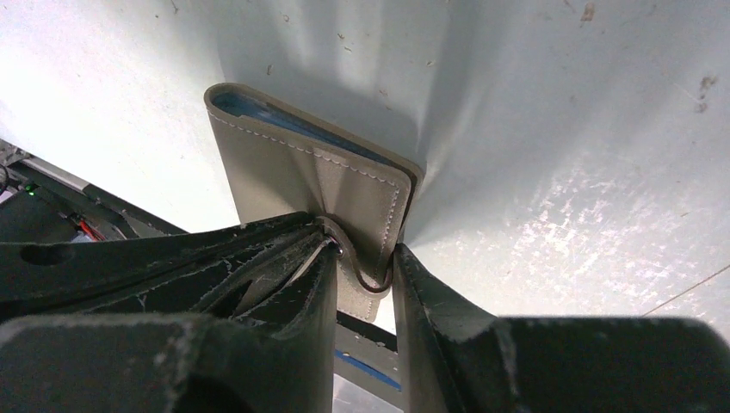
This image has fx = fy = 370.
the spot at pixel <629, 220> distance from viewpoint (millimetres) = 90
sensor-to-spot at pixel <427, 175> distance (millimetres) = 111
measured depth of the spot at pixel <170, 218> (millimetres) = 252
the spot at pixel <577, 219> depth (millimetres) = 97
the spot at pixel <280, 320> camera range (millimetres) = 75
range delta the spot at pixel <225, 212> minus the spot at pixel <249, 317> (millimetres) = 123
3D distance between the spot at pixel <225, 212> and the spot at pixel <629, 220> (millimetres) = 180
